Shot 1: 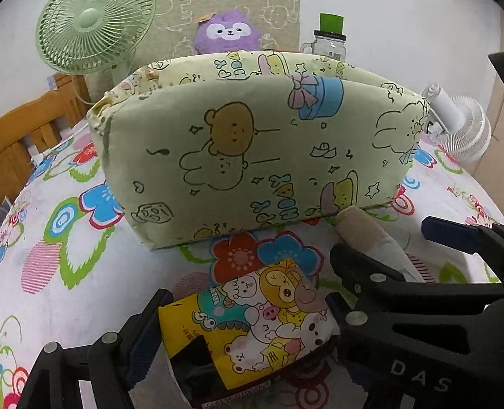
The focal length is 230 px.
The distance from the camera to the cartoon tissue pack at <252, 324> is 8.6 centimetres.
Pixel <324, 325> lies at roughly 8.4 centimetres from the camera.
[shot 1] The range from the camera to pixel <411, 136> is 11.8 centimetres.
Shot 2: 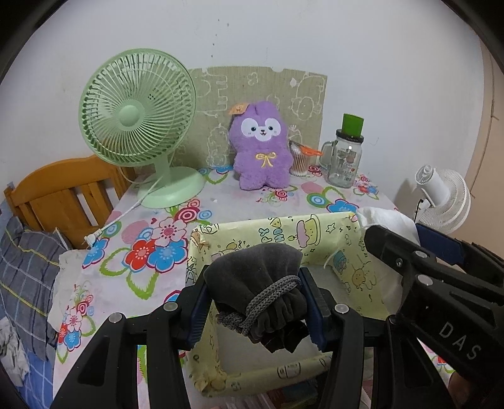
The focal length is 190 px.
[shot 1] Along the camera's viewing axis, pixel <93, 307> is 10.7 centimetres out.
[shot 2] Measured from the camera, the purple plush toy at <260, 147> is 39.8 centimetres away.
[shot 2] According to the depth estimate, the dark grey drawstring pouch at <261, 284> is 9.1 centimetres from the camera.
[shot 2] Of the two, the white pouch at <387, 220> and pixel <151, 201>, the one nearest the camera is the white pouch at <387, 220>.
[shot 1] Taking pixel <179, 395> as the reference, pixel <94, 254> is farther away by 6.0 centimetres.
